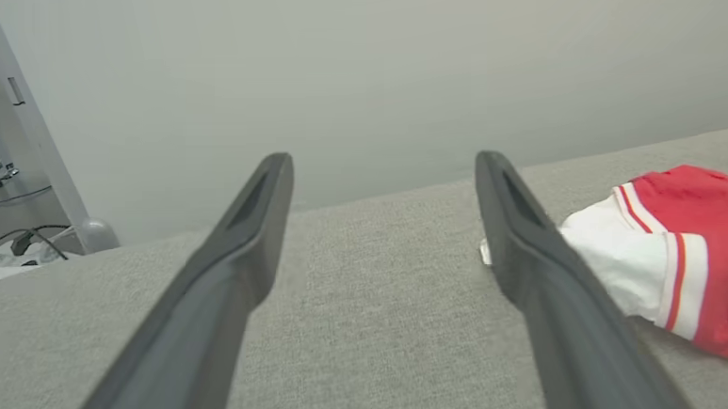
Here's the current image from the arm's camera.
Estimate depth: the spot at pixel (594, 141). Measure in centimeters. 65.1
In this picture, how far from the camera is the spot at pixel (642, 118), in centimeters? 64.1
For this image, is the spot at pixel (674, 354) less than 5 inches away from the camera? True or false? false
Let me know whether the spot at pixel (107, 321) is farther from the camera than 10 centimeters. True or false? true
